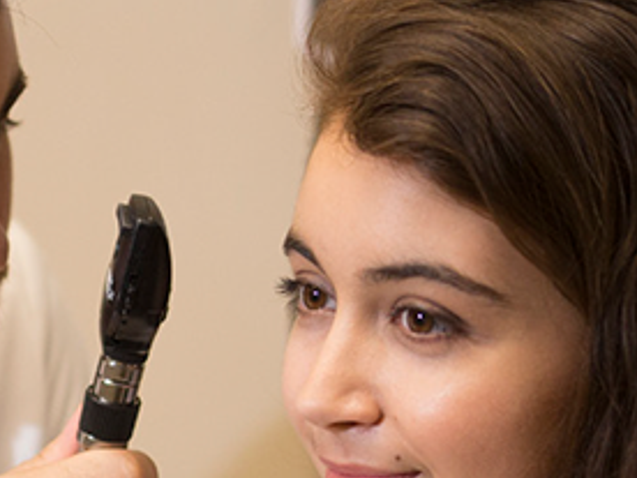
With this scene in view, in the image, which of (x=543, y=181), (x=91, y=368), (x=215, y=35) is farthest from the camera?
(x=91, y=368)

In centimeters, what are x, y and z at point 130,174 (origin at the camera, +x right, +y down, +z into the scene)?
(-13, -5, 95)

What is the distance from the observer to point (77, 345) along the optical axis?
1.13 meters

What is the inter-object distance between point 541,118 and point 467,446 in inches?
6.4

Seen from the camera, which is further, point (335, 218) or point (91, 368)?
point (91, 368)

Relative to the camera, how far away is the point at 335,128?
2.31 feet

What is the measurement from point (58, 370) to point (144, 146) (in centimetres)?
27

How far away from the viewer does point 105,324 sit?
0.65m

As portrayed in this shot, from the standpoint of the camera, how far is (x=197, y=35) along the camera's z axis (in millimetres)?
933

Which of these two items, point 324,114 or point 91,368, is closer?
point 324,114

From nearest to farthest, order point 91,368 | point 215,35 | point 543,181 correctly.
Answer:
point 543,181
point 215,35
point 91,368

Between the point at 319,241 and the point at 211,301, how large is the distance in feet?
0.99

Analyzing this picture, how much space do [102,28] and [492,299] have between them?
1.33 ft

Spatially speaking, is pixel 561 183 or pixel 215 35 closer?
pixel 561 183

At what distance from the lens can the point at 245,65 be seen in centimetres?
94

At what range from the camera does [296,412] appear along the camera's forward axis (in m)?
0.69

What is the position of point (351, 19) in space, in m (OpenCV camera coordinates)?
(0.02, -0.12, 0.75)

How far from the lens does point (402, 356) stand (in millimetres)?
668

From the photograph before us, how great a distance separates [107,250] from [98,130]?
104 millimetres

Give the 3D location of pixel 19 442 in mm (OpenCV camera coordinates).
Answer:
(-244, 166, 1097)

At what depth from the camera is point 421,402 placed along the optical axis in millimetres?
663

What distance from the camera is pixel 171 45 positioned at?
93 centimetres

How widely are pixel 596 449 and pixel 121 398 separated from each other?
240 mm
